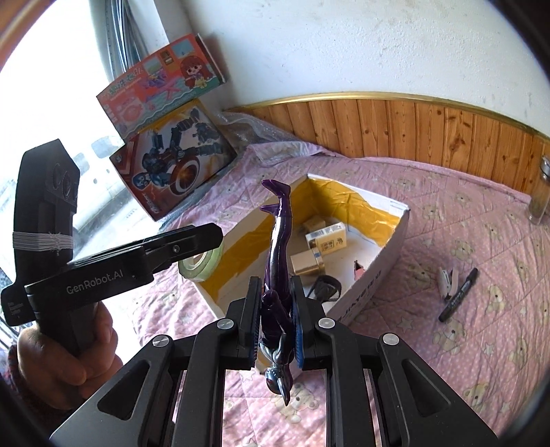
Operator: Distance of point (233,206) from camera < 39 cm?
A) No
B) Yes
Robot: A)
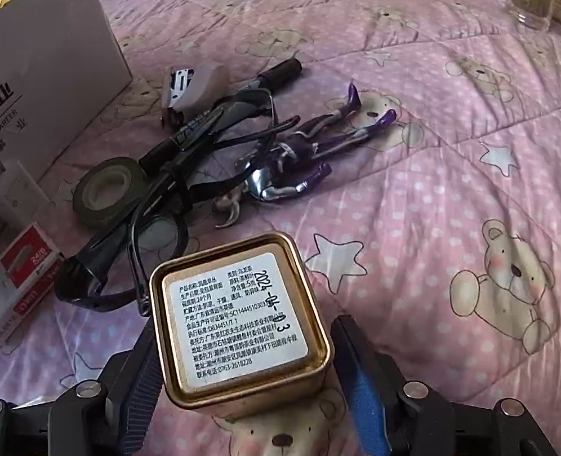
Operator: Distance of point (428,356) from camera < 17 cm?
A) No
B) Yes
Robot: B)
